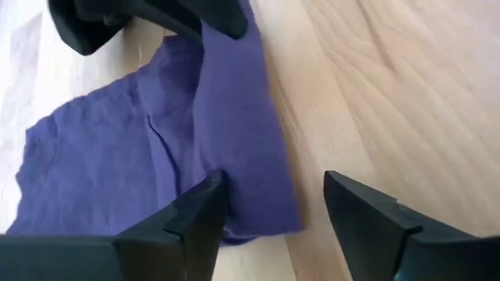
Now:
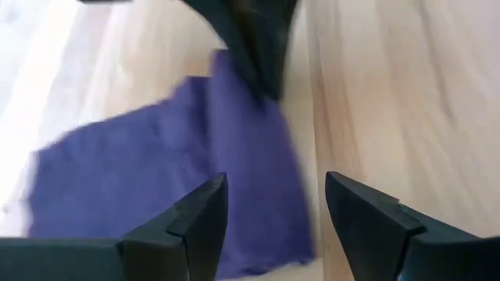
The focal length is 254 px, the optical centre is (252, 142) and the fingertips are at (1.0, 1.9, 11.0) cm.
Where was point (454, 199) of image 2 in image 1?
[415, 158]
